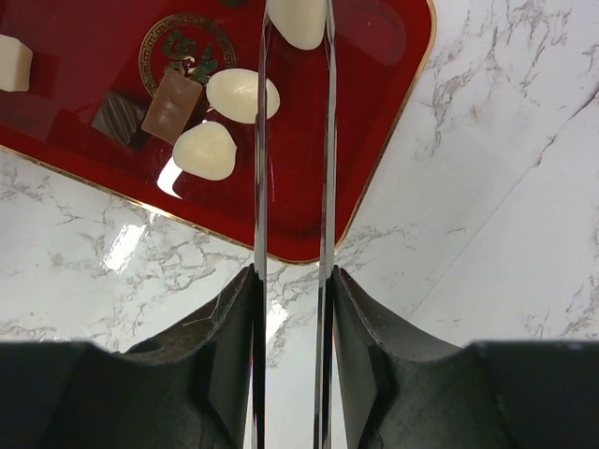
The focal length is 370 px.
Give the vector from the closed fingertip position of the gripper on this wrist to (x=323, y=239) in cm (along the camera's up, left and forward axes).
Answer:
(1.3, -1.6, 5.3)

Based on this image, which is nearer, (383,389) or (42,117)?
(383,389)

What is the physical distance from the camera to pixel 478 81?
216 mm

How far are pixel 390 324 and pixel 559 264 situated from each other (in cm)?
21.3

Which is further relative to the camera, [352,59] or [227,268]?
[227,268]

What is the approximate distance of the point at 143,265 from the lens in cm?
23.1

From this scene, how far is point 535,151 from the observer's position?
8.86 inches

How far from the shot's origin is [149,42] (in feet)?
0.67

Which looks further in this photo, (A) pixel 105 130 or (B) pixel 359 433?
(A) pixel 105 130

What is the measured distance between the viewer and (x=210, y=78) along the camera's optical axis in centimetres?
20.8

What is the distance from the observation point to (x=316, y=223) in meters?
0.23

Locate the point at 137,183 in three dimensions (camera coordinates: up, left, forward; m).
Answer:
(0.025, 0.095, 0.216)

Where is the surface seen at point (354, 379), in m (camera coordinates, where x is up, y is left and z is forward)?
(-0.040, -0.014, 0.094)

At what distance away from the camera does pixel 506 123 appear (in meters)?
0.22

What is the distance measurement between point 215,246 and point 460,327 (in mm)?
172

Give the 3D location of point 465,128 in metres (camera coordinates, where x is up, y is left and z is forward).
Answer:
(0.059, -0.102, 0.221)

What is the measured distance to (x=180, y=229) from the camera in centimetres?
22.7

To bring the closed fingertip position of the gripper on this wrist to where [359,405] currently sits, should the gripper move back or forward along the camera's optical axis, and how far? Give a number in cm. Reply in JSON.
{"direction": "back", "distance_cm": 6.3}

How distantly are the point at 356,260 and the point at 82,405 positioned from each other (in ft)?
0.68

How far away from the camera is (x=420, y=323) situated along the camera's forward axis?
0.801 ft

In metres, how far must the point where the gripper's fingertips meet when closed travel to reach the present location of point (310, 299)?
0.09

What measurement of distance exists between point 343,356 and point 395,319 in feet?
0.09

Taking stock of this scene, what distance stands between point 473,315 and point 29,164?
296 mm

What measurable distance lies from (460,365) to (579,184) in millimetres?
252

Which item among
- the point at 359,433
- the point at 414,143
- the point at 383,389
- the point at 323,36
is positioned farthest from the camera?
the point at 414,143

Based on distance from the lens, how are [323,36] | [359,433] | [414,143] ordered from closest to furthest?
[359,433]
[323,36]
[414,143]

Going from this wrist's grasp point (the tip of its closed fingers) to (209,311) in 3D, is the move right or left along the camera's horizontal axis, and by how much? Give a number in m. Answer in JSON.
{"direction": "left", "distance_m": 0.022}
